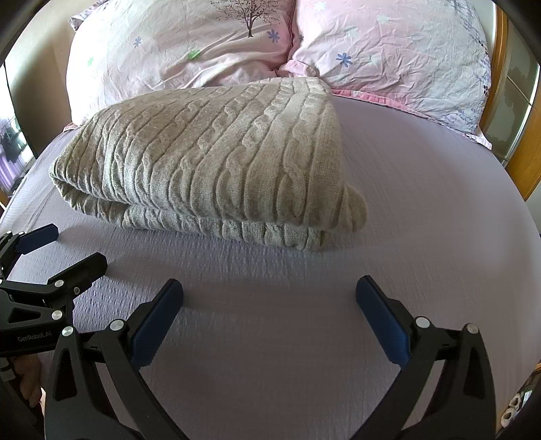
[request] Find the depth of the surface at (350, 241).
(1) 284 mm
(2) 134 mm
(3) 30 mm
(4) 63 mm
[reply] (2) 134 mm
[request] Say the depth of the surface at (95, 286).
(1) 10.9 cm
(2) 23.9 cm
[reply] (1) 10.9 cm
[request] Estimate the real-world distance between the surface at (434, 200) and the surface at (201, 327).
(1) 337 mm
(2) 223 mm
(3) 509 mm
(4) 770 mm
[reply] (2) 223 mm
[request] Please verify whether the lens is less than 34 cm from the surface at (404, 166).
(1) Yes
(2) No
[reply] (1) Yes
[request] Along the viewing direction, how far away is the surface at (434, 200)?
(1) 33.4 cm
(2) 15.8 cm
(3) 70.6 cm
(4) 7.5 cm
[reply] (2) 15.8 cm
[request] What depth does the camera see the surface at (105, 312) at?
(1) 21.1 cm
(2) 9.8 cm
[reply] (2) 9.8 cm
